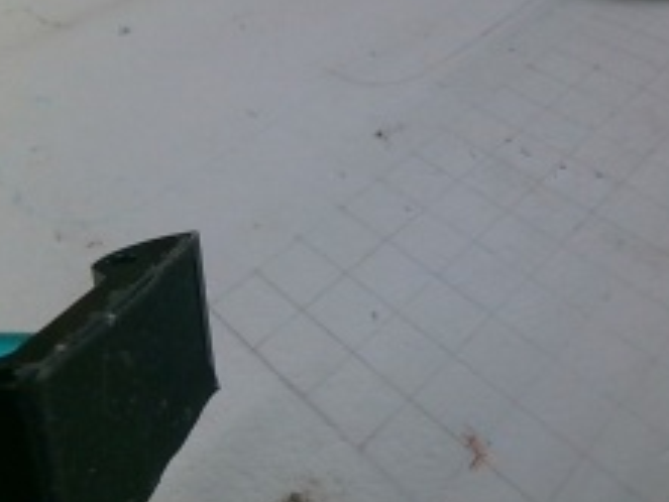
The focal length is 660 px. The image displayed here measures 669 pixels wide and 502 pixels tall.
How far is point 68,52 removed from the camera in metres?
0.332

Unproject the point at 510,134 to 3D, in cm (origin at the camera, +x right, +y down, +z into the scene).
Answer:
(7.2, -4.8, 26.0)

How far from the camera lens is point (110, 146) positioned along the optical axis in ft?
0.926

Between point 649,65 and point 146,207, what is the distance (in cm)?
22.4

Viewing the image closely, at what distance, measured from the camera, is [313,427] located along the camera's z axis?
19.1 centimetres

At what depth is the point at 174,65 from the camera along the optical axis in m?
0.317

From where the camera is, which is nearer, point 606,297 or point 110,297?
point 110,297

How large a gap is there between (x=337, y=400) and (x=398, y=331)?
0.029 meters

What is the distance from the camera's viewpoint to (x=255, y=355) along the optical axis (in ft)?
0.684

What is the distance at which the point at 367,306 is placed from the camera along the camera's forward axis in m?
0.215

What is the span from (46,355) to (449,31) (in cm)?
28.3

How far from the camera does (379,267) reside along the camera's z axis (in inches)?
8.85

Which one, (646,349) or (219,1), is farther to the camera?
(219,1)

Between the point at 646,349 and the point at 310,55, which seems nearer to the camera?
the point at 646,349

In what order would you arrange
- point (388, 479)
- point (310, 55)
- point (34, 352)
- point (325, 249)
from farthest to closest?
1. point (310, 55)
2. point (325, 249)
3. point (388, 479)
4. point (34, 352)

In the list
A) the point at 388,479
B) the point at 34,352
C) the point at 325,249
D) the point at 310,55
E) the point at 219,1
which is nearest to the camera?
the point at 34,352

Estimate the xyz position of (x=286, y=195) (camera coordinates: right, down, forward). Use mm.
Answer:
(-17, -21, 252)

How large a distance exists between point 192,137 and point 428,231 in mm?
110

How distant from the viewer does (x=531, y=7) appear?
32.1 centimetres

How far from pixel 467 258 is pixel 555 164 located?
0.059 metres

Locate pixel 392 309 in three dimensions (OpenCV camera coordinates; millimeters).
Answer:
(19, 19, 213)

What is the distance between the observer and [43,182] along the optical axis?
0.895ft

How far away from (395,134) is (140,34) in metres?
0.150
